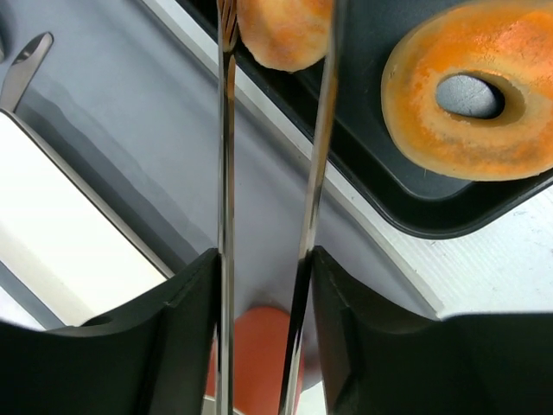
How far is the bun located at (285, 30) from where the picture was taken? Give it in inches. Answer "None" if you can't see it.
~6.8 inches

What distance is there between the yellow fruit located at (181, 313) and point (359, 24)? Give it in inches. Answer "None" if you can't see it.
None

